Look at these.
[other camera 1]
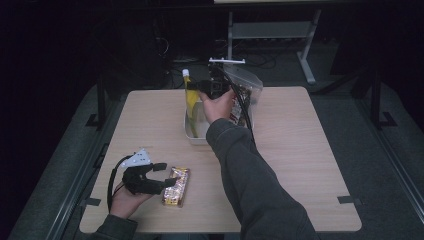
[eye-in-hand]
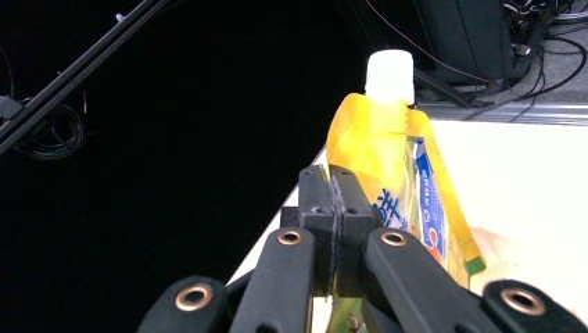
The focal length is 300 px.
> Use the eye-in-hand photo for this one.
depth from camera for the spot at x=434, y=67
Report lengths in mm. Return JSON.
{"estimate_mm": 1362}
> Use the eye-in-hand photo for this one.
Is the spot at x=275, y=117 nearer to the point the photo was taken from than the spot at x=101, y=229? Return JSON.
{"estimate": false}
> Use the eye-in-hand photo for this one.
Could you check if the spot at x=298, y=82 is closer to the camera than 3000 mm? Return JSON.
{"estimate": true}
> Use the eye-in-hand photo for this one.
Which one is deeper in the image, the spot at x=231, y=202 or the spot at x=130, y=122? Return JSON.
{"estimate": "spot at x=231, y=202"}
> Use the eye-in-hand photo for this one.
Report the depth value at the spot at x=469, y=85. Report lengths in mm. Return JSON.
{"estimate_mm": 1326}
